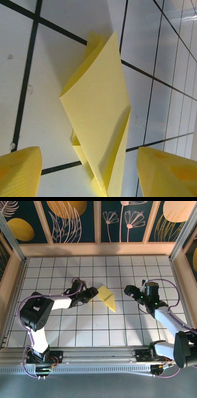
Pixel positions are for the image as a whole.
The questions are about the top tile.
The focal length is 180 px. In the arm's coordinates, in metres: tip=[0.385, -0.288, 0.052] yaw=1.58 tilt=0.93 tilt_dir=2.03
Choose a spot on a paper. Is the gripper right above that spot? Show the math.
Paper: at (98, 116)
Spot straight below the gripper: (41, 136)
Gap right in the picture ≈ 0.047 m
Gap up in the picture ≈ 0.006 m
Picture right, in the arm's axes = (cos(yaw), sin(yaw)) = (cos(1.58), sin(1.58)) = (-0.009, 1.000)
Picture up, in the arm's axes = (-sin(yaw), cos(yaw)) = (-1.000, -0.009)
Move = gap right × picture right + gap up × picture up = 0.047 × (-0.009, 1.000) + 0.006 × (-1.000, -0.009) = (-0.006, 0.047) m
New position = tip + move = (0.385, -0.288) + (-0.006, 0.047) = (0.379, -0.241) m
Length of the move = √((-0.006)² + 0.047²) = 0.047 m
Lined up (within 0.02 m)? 0.047 ≥ 0.02, so no
